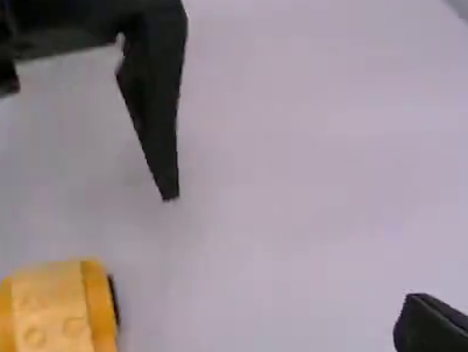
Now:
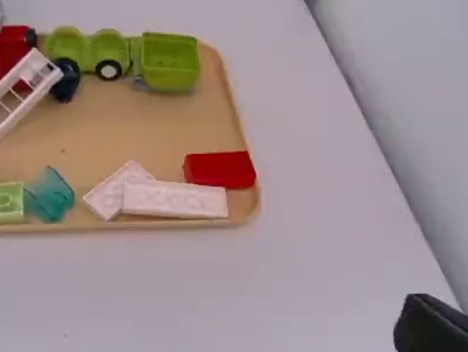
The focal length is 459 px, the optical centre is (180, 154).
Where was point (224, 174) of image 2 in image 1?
out of view
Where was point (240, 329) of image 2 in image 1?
[238, 10]
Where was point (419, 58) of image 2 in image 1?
out of view
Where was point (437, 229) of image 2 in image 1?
out of view
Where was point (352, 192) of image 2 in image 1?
out of view
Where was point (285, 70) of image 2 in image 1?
out of view
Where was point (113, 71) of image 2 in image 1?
out of view
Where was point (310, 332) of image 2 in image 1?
[301, 8]
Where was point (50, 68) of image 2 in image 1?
out of view
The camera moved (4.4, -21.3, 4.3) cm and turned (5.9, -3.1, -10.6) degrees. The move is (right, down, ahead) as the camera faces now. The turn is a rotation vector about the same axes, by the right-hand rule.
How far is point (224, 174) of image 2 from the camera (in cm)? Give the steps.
Match in image 1: out of view, so can't triangulate
Estimated depth: about 44.0 cm
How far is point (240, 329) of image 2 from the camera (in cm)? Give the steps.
Match in image 1: (238, 10)
Lens distortion: small
With the camera's turn undone = (238, 10) rotated by (-5.9, 3.1, 10.6) degrees = (282, 74)
Shift in y = 74 - 329 = -255 px
Pixels from centre = 74 - 154 = -80 px
Depth = (focal length * move down - pixels from centre * move ahead) / shift = (459 * (-21.3) - (-80) * 4.3) / (-255) = (-9776.7 - (-344)) / (-255) = -9432.7 / (-255) = 37.0 cm
